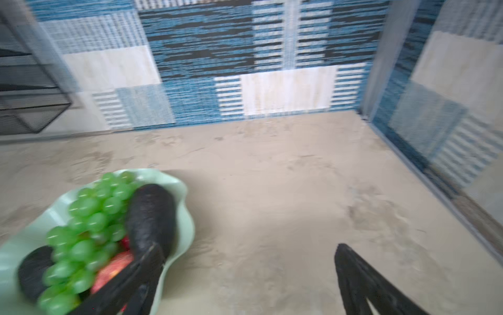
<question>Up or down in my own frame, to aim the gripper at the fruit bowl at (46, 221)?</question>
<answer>You'd move down.</answer>
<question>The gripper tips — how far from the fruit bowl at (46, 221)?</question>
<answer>About 327 mm straight-line.</answer>
